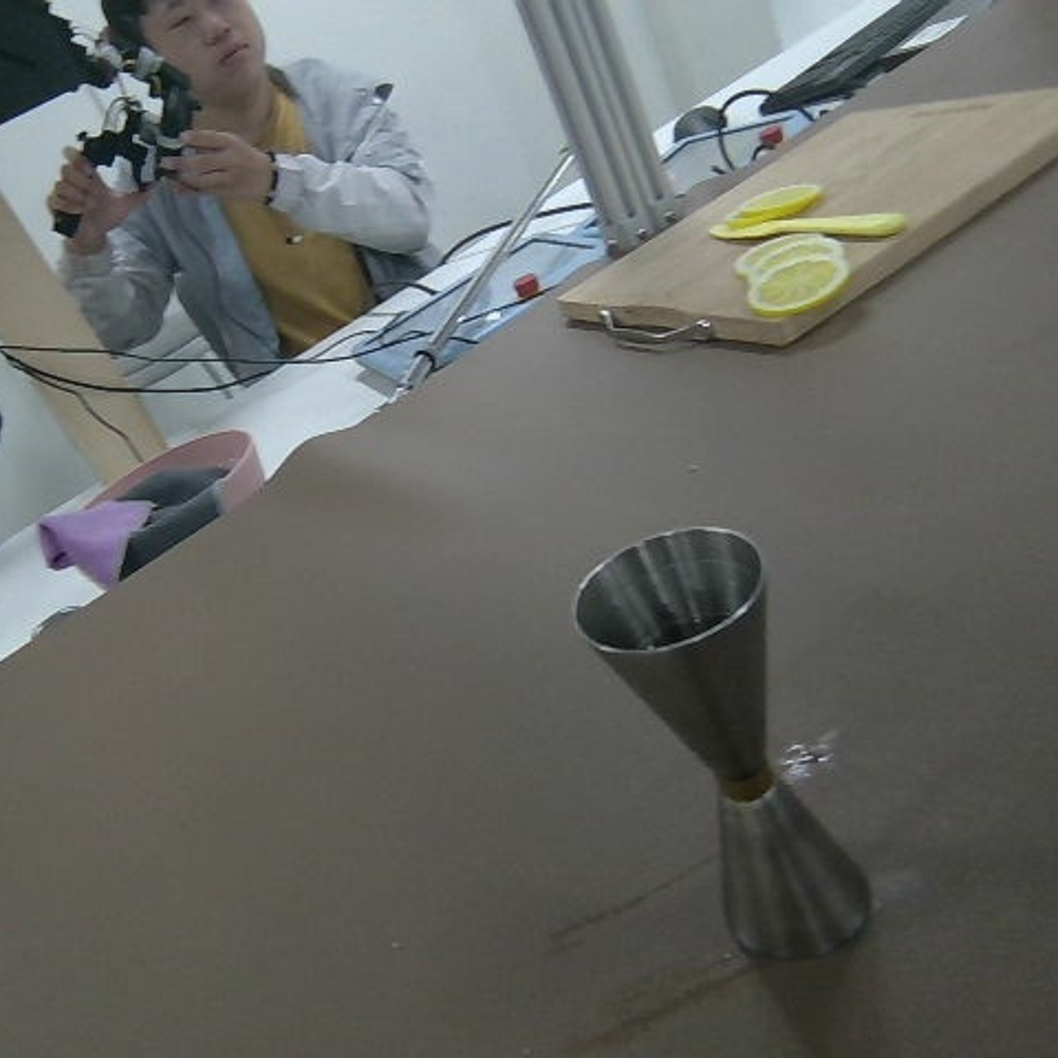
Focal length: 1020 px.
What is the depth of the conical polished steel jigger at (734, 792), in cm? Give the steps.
Actual size ≈ 12.2 cm
Endpoints: (651, 538), (789, 956)
Size in pixels = √((789 - 651)² + (956 - 538)²) = 440 px
Depth = focal length · actual size / size in pixels = 1020 · 12.2 / 440 = 28.3 cm
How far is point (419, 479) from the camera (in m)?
0.656
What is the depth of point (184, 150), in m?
1.322
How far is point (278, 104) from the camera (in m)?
1.589
